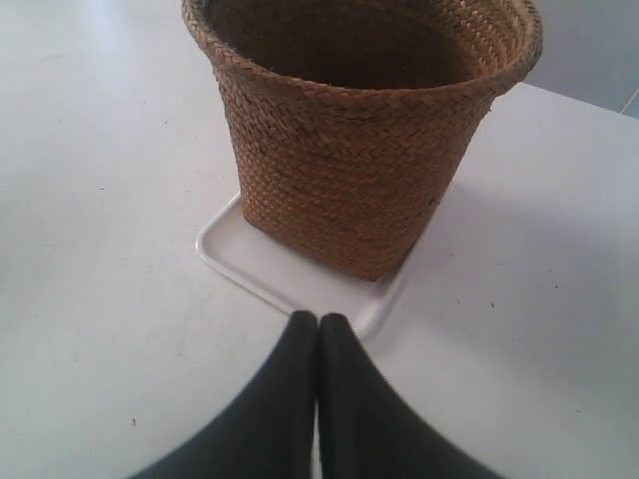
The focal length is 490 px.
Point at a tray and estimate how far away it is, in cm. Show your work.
Location: (289, 274)
Opposite edges: (198, 236), (399, 296)
Size in pixels = √((399 - 198)² + (296 - 236)²) = 210 px
Actual size ≈ 21.0 cm
Distance from the camera = focal length · actual size / size in pixels = 490 · 21.0 / 210 = 49.0 cm
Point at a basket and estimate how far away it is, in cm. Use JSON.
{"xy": [359, 150], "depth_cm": 33.6}
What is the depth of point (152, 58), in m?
0.698
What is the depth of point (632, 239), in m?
0.545
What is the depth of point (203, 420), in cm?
39.1
